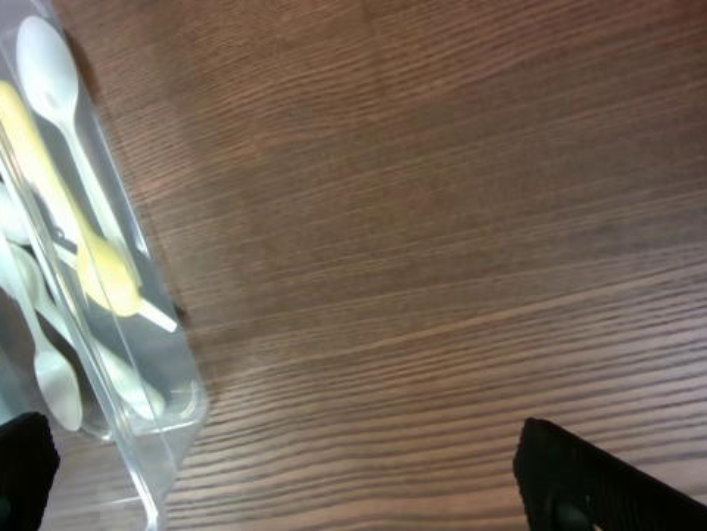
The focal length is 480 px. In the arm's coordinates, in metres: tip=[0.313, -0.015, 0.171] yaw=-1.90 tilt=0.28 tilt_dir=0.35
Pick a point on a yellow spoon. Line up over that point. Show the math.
Yellow spoon: at (97, 255)
Where the gripper would land: (344, 259)
Error right in the picture: about -0.145 m
Error up in the picture: about -0.001 m
Picture right, in the arm's axes = (cos(yaw), sin(yaw)) = (cos(-1.90), sin(-1.90)) = (-0.323, -0.946)
Picture up, in the arm's axes = (-sin(yaw), cos(yaw)) = (0.946, -0.323)
Move = error right * picture right + error up * picture up = -0.145 * (-0.323, -0.946) + (-0.001) * (0.946, -0.323) = (0.046, 0.137) m
Goal = tip + move = (0.313, -0.015) + (0.046, 0.137) = (0.359, 0.122) m
Length of the move = sqrt(0.046^2 + 0.137^2) = 0.145 m
Lined up already (within 0.02 m)? 0.145 >= 0.02, so no
